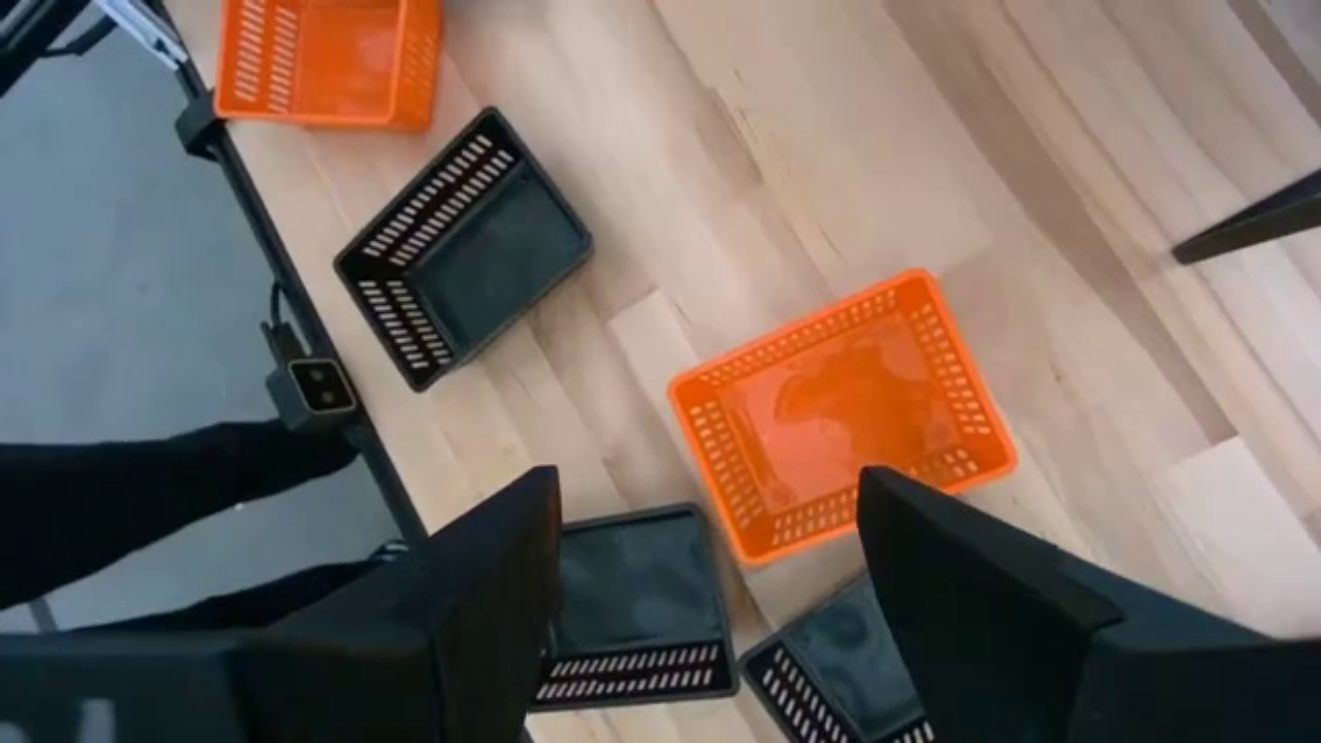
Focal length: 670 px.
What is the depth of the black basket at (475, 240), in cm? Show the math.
Real size ≈ 15.5 cm
Edges: (371, 324), (545, 175)
Apparent size = sqrt((545 - 371)^2 + (324 - 175)^2) = 229 px
Depth = focal length * real size / apparent size = 670 * 15.5 / 229 = 45.3 cm
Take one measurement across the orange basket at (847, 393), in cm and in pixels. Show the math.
Real size ≈ 15.3 cm
Edges: (707, 482), (973, 365)
Apparent size = sqrt((973 - 707)^2 + (482 - 365)^2) = 291 px
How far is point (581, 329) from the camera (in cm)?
45.7
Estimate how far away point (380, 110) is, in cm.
49.5
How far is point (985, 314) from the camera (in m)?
0.39
